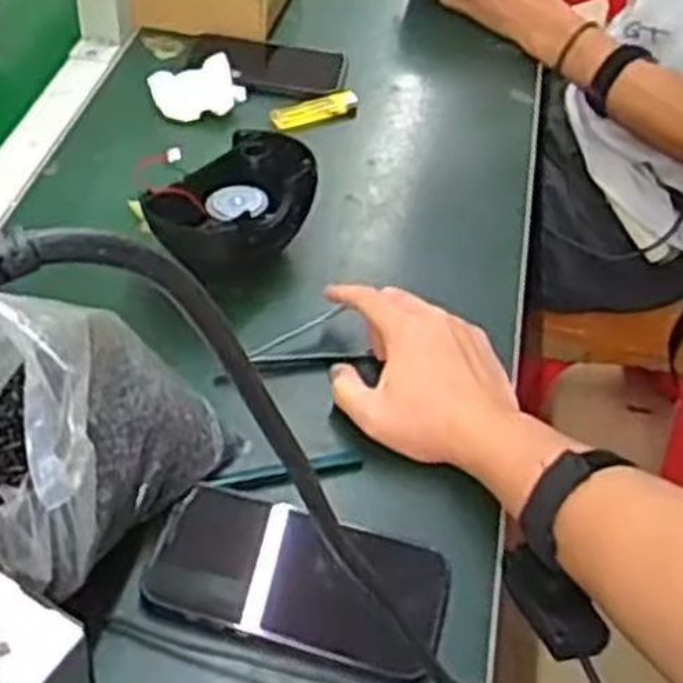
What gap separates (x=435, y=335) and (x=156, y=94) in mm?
385

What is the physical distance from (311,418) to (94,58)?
0.458 m

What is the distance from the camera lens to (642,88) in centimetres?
90.6

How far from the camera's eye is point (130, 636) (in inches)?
21.87

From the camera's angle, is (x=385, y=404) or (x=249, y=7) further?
(x=249, y=7)

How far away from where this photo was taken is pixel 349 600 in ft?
1.860

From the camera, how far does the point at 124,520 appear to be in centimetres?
54.8

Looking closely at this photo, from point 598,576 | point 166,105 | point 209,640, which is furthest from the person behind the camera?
point 166,105

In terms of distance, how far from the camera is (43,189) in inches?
31.27

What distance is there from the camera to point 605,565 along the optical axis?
0.494 metres

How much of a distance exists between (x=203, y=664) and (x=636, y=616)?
22.4cm

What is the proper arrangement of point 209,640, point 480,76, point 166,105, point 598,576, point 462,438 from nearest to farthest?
1. point 598,576
2. point 209,640
3. point 462,438
4. point 166,105
5. point 480,76

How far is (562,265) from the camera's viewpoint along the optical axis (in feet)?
3.551

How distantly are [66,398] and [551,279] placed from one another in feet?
2.367

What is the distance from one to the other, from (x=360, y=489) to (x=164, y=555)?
12.5cm

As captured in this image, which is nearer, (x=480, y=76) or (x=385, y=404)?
(x=385, y=404)

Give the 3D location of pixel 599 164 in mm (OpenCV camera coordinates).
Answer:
(272, -186, 1047)

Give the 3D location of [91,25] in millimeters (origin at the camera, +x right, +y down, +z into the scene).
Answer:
(-237, -298, 932)

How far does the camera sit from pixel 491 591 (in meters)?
0.592

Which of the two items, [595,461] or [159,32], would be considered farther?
[159,32]

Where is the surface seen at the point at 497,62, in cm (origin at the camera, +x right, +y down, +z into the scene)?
(15.2, -27.1, 95.9)

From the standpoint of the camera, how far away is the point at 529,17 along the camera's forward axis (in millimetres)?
946

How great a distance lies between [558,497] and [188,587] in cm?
20.7
